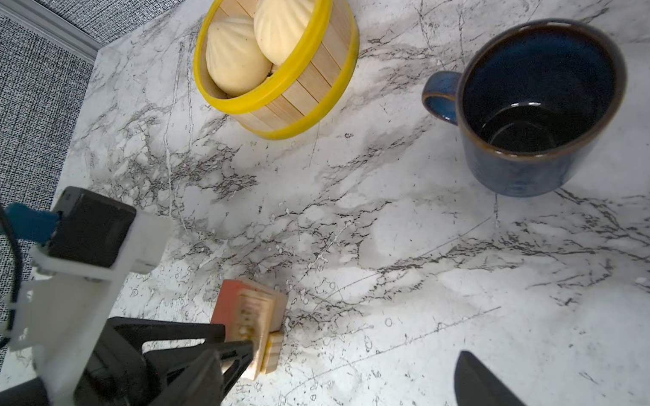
[request] Depth estimate for point (402, 8), please. Answer in cm. Leave out the unit.
[reply] 26.8
[request] What's the distance from my viewpoint to point (326, 360) (cm)? Leave out the unit.
[reply] 22.7
[request] Which is further into the scene, the dark blue mug seen at (540, 106) or point (160, 288)?
[reply] point (160, 288)
[request] closer one? point (460, 290) / point (537, 67)
[reply] point (537, 67)
[request] What is the depth value of point (238, 203) (cm)? Leave out the unit.
[reply] 32.1
[request] Need depth of point (511, 213) from the camera. Answer in cm. Leave out the unit.
[reply] 18.4
